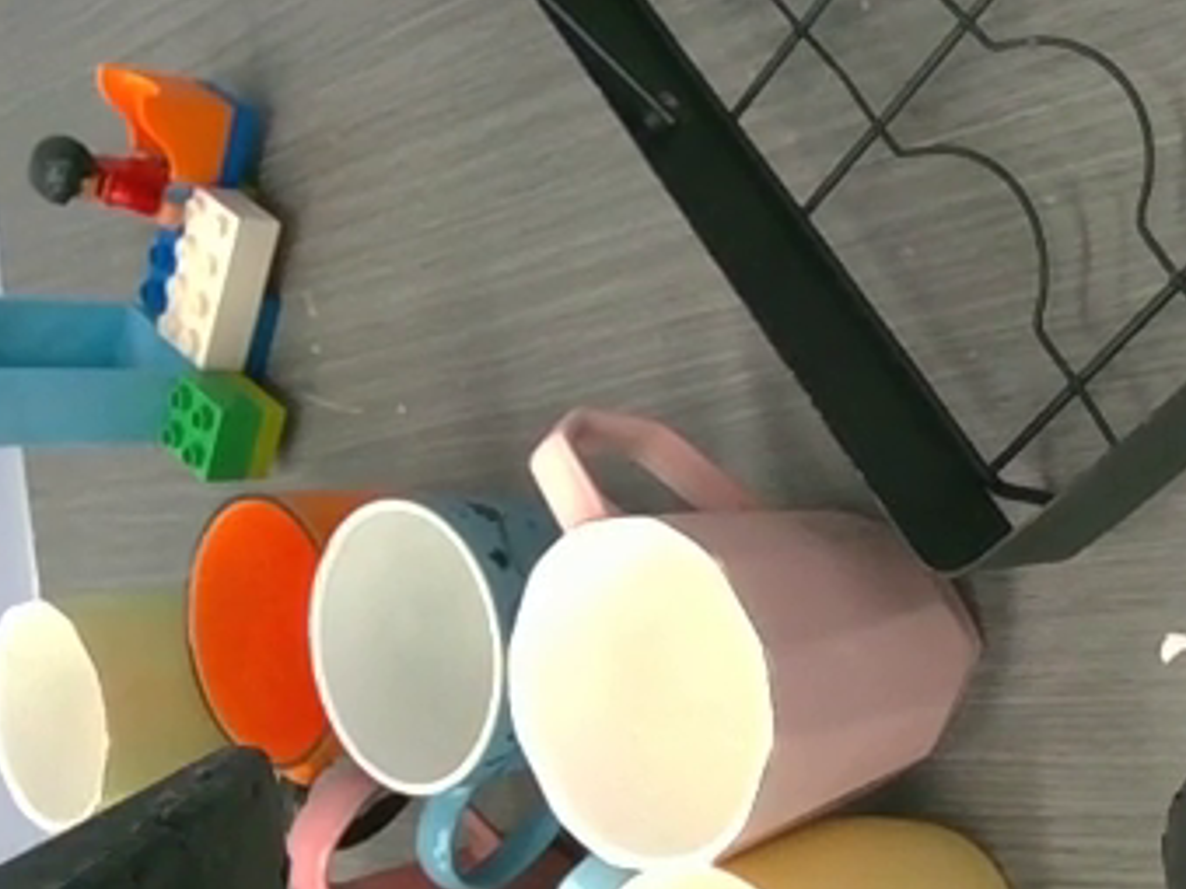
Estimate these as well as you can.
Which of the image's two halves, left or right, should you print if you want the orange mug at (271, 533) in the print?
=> Left.
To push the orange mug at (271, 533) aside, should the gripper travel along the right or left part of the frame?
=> Left.
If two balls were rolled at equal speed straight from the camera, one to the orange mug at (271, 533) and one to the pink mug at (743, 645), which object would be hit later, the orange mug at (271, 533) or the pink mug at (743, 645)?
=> The orange mug.
